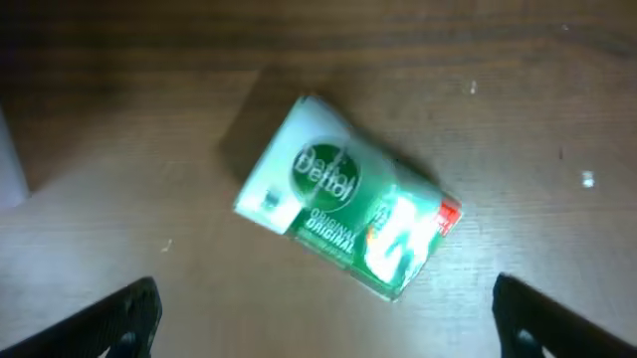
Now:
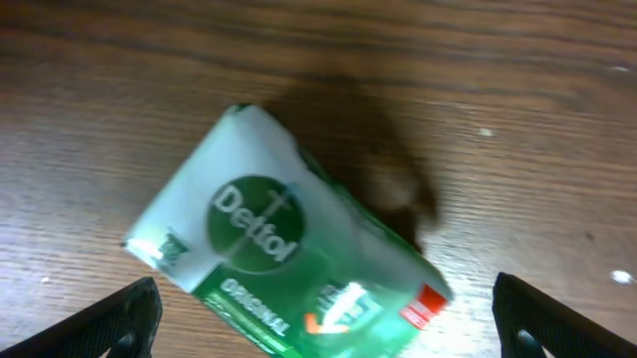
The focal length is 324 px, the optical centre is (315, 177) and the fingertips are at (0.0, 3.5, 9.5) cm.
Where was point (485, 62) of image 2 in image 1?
[465, 39]
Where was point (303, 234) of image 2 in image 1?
[357, 179]
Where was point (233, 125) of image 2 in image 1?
[301, 111]
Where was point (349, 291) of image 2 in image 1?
[393, 214]
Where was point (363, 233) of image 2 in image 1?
[397, 172]
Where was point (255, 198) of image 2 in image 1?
[321, 159]
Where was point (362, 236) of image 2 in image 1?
[397, 174]
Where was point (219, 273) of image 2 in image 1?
[302, 216]
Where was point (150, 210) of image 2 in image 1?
[250, 179]
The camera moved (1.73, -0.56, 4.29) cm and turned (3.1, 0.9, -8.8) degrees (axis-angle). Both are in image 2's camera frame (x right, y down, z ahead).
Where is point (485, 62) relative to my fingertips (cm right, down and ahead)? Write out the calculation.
Same point in image 1: (465, 39)
Lens distortion: small
Corrected for the turn = (465, 39) rotated by (-3.1, -0.9, 8.8) degrees = (474, 83)
Parallax in y = 83 - 62 = 21 px
Pixels from centre = 83 - 177 = -94 px
Depth = (focal length * move down - pixels from centre * move ahead) / parallax = (324 * (-0.56) - (-94) * 4.29) / 21 = (-181.44 - (-403.26)) / 21 = 221.82 / 21 = 10.6 cm
Right of the camera = (x - centre x) * depth / focal length = (485 - 315) * 10.6 / 324 = 5.6 cm
Down from the camera = (y - centre y) * depth / focal length = (62 - 177) * 10.6 / 324 = -3.8 cm
Offset = (right, down, depth) - fingertips = (5.6, -3.8, 10.6) - (0.0, 3.5, 9.5) = (5.6, -7.3, 1.1) cm
Between the fingers? no
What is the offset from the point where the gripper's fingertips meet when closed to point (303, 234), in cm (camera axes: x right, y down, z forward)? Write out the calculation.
Same point in image 1: (357, 179)
Lens distortion: small
Corrected for the turn = (357, 179) rotated by (-3.1, -0.9, 8.8) degrees = (350, 202)
Parallax in x = 350 - 303 = 47 px
Pixels from centre = 350 - 315 = 35 px
Depth = (focal length * move right - pixels from centre * move ahead) / parallax = (324 * 1.73 - 35 * 4.29) / 47 = (560.52 - 150.15) / 47 = 410.37 / 47 = 8.7 cm
Right of the camera = (x - centre x) * depth / focal length = (303 - 315) * 8.7 / 324 = -0.3 cm
Down from the camera = (y - centre y) * depth / focal length = (234 - 177) * 8.7 / 324 = 1.5 cm
Offset = (right, down, depth) - fingertips = (-0.3, 1.5, 8.7) - (0.0, 3.5, 9.5) = (-0.3, -2.0, -0.8) cm
Between the fingers? no
